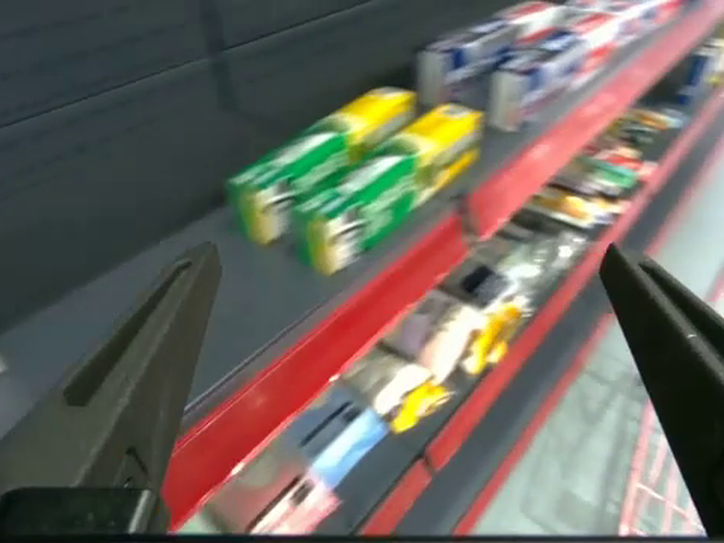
Is the green-and-yellow toothpaste boxes at column 382, row 187 less than 0.81 m from the camera? Answer yes or no. Answer: Yes
Please compare the spot at pixel column 202, row 49 and the spot at pixel column 24, row 279 and say which is nearer to the camera. Answer: spot at pixel column 24, row 279
Please report the distance between the lens and the spot at pixel column 106, row 41. Use m. Roughly is fine. Digits only. Answer: 0.47
i need the depth for the spot at pixel column 579, row 82
Use m. Roughly is fine. Digits only. Answer: 0.54
Which is further into the scene, the spot at pixel column 55, row 429 or the spot at pixel column 412, row 353? Answer: spot at pixel column 412, row 353
What is the distance between the camera and the spot at pixel column 610, row 76? Use m. Roughly is fine. Digits only. Answer: 0.57
